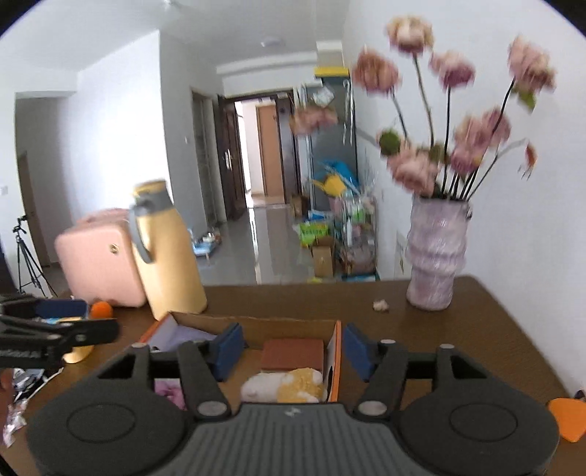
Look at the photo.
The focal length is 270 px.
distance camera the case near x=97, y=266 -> 22.7 in
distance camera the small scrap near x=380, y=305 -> 22.6 in
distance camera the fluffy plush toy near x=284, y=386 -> 13.0 in
